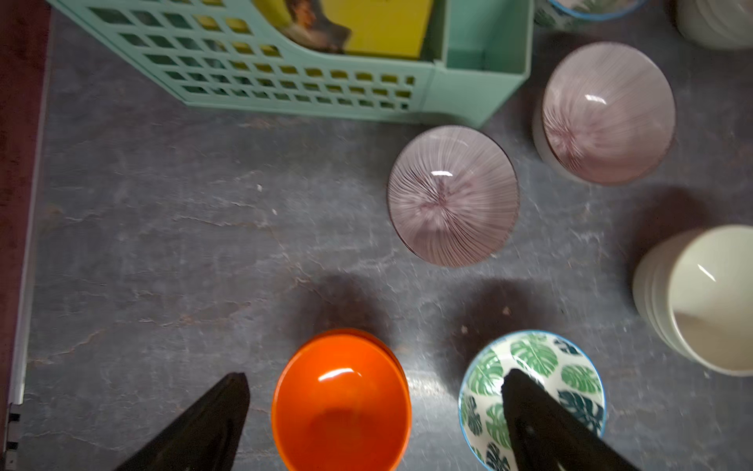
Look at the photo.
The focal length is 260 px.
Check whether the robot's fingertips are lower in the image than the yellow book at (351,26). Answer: Yes.
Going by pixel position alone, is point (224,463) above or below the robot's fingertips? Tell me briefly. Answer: In the image, point (224,463) is below the robot's fingertips.
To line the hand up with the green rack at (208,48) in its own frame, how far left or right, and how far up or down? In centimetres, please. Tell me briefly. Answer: You'd move 12.5 cm to the left and 11.5 cm up.
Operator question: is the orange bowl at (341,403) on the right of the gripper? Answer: No
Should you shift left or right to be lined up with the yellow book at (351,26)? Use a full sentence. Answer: Relative to the gripper, the yellow book at (351,26) is on the left.
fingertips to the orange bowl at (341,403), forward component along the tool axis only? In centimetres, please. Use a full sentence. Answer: Depth-wise, along the approach, the orange bowl at (341,403) lies in front of the fingers by 9.4 cm.
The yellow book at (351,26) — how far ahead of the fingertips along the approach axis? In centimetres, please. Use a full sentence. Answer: Looking down the gripper's axis, the fingertips are behind the yellow book at (351,26) by 16.9 cm.
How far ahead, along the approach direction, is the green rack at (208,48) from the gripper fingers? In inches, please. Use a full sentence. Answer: Counting only the direction the gripper points, the green rack at (208,48) is ahead of the jaw tips by 6.8 in.
